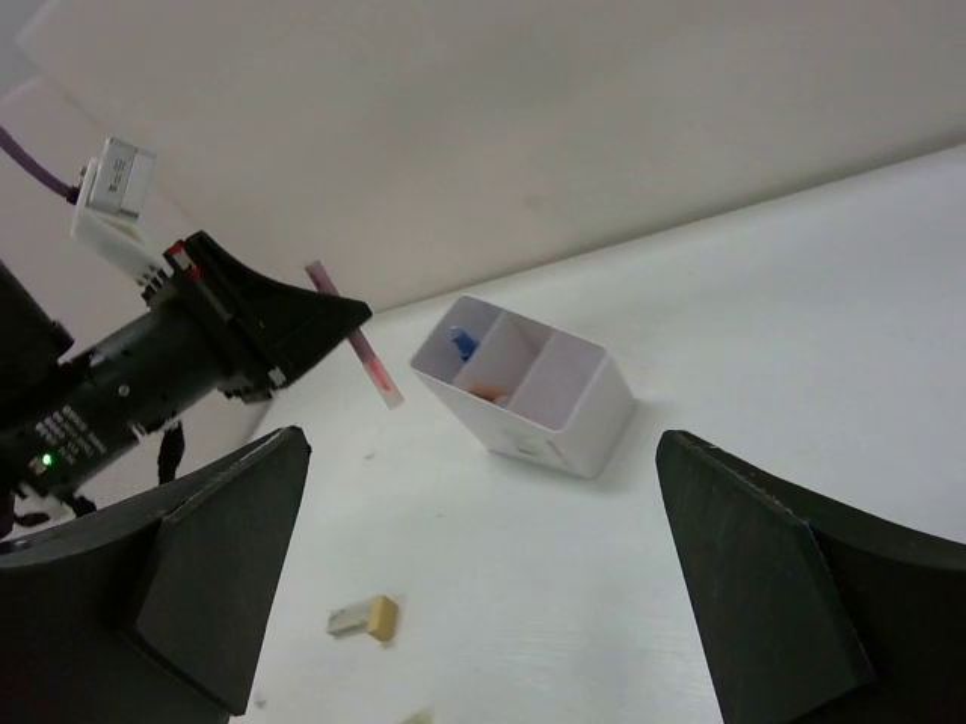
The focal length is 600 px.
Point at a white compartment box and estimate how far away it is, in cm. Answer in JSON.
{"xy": [559, 414], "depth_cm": 51.0}
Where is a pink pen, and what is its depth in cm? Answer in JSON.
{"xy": [317, 272], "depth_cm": 40.5}
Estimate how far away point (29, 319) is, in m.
0.279
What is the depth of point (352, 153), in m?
0.731
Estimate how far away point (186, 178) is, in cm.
82.9
